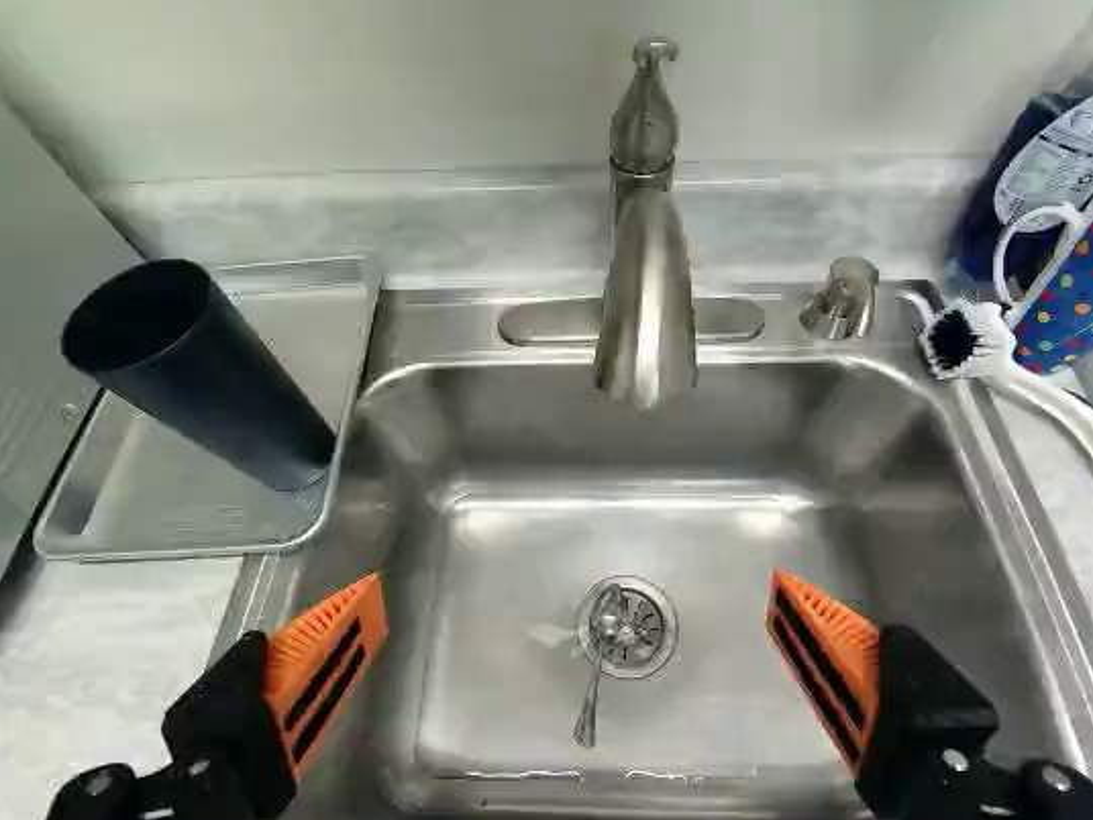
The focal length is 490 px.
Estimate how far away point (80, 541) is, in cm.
38.5
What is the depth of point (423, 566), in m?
0.571
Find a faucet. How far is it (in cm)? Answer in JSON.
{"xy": [645, 360], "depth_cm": 22.6}
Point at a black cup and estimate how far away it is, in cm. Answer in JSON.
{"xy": [155, 335], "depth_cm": 31.1}
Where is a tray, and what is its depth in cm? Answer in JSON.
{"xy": [137, 492], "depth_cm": 41.2}
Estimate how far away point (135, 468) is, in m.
0.425
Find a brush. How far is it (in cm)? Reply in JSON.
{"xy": [967, 341], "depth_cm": 40.2}
